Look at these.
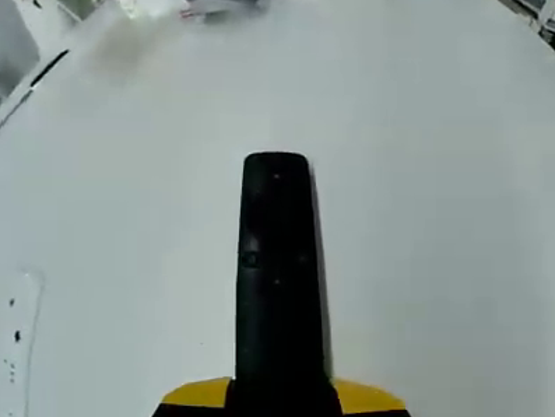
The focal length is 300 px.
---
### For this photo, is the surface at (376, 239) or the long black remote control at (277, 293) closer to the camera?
The long black remote control at (277, 293).

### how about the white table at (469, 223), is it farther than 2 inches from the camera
Yes.

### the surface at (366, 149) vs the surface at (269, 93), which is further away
The surface at (269, 93).

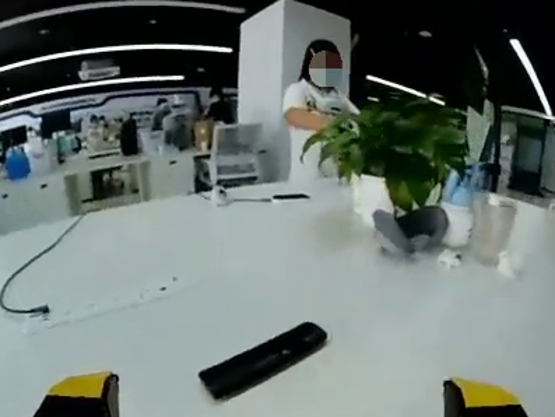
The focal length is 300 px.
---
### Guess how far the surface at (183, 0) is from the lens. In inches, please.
~116.3 inches.

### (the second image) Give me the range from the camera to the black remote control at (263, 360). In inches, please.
~10.8 inches.

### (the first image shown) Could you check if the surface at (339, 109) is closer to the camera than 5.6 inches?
No.

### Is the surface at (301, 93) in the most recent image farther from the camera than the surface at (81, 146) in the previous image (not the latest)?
Yes.

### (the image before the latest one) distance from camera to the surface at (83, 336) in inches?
~5.8 inches.

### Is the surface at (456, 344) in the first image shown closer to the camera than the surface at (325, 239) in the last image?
Yes.

